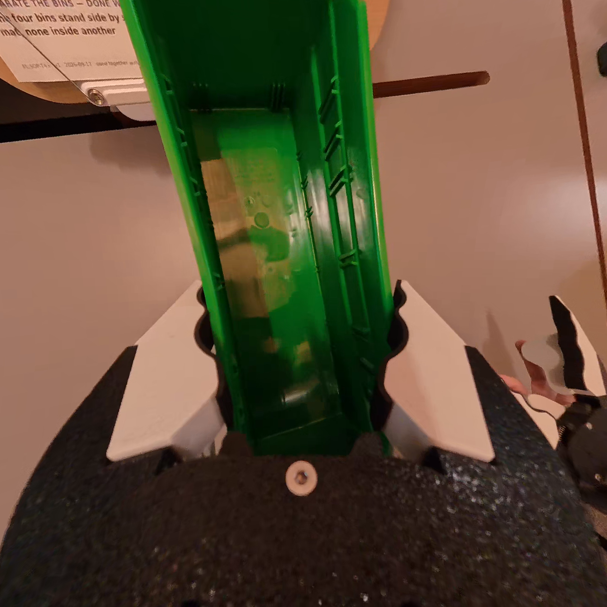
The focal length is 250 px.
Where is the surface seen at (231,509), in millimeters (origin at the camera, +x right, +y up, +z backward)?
(-13, -37, -46)

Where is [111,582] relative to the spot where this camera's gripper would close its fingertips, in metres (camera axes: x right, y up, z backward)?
(-0.029, -0.056, 0.114)

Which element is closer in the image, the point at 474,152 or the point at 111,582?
the point at 111,582

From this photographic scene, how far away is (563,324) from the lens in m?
0.26

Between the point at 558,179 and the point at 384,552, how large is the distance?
0.60 meters

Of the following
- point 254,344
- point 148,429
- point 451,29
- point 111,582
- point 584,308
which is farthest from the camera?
point 584,308

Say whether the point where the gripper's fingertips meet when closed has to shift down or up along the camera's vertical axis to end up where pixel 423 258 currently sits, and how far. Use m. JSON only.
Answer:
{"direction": "up", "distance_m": 0.054}

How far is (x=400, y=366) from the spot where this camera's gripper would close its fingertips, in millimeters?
86

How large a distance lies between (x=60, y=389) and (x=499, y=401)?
43.6cm

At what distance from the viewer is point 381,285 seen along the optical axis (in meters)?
0.13

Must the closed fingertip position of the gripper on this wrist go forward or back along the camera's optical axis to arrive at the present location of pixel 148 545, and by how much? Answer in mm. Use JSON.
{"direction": "back", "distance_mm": 111}

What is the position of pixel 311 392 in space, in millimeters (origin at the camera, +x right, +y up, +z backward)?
(7, -73, -208)

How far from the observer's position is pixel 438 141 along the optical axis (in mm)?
381

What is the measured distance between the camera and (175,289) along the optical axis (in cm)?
33.2

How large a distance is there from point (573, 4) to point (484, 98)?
0.760 ft

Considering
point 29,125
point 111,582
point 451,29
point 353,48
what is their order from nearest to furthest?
point 111,582, point 353,48, point 29,125, point 451,29

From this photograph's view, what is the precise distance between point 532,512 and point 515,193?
50.7cm

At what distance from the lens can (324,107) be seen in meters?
0.15

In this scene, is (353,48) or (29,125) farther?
(29,125)

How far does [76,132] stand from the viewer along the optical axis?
313 mm

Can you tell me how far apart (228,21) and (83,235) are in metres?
0.30

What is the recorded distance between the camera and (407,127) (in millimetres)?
373

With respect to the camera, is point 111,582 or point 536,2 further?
point 536,2

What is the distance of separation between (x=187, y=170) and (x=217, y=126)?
9.9 centimetres

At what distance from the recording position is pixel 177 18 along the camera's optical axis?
127mm

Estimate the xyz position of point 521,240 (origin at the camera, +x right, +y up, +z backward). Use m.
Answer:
(0.351, 0.101, -0.409)

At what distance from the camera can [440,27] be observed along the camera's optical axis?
375mm
